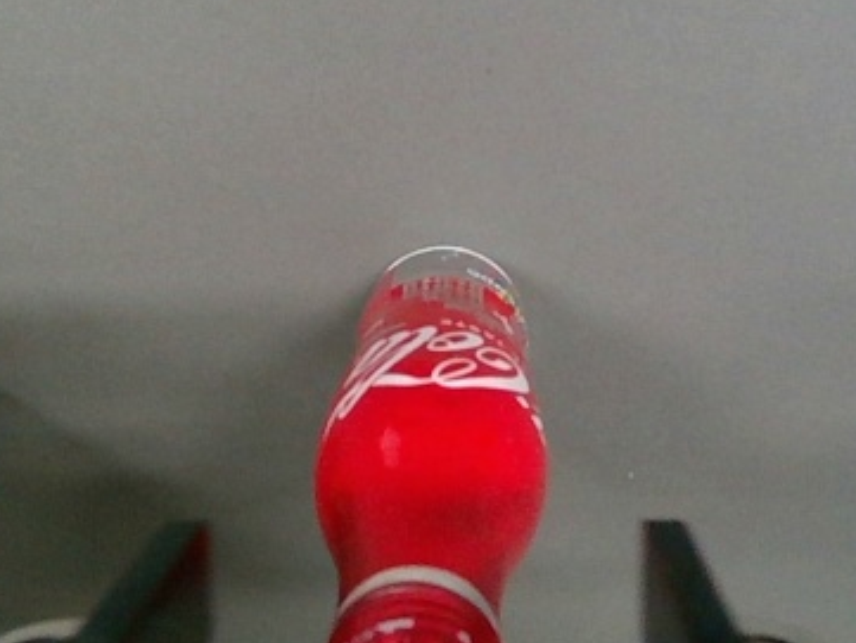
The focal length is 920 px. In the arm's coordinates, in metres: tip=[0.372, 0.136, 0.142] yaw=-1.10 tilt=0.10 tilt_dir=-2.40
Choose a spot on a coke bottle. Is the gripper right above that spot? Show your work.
Coke bottle: pixel (430, 487)
Where the gripper would land: (413, 552)
Error right in the image ≈ 0.003 m
Error up in the image ≈ 0.001 m
Image right, in the arm's axes = (cos(yaw), sin(yaw)) = (cos(-1.10), sin(-1.10)) = (0.454, -0.891)
Image up, in the arm's axes = (-sin(yaw), cos(yaw)) = (0.891, 0.454)
Move = error right × image right + error up × image up = 0.003 × (0.454, -0.891) + 0.001 × (0.891, 0.454) = (0.002, -0.002) m
Target = tip + move = (0.372, 0.136) + (0.002, -0.002) = (0.374, 0.134) m
Length of the move = √(0.002² + (-0.002)²) = 0.003 m
Lined up (within 0.02 m)? 0.003 < 0.02, so yes
